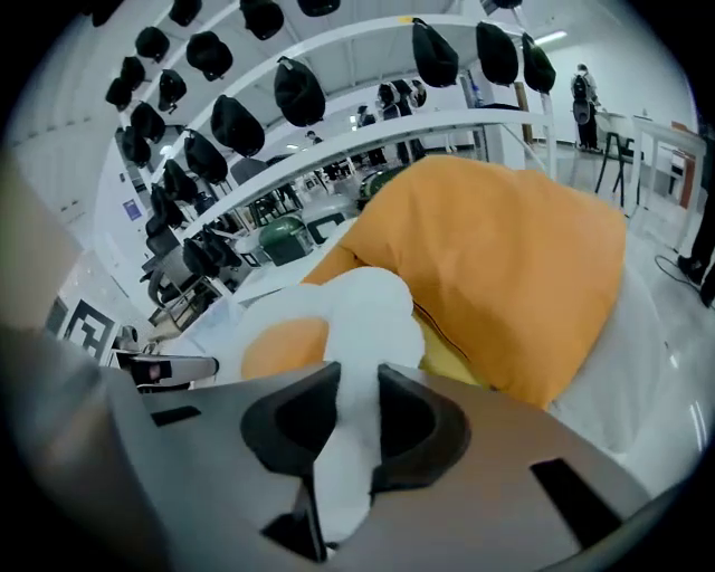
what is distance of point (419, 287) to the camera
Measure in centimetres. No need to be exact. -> 27 cm
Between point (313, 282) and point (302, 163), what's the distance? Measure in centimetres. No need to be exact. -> 44 cm
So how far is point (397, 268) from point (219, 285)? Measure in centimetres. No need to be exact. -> 109 cm
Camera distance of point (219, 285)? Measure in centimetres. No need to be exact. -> 88 cm
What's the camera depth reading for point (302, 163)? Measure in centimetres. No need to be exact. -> 52 cm
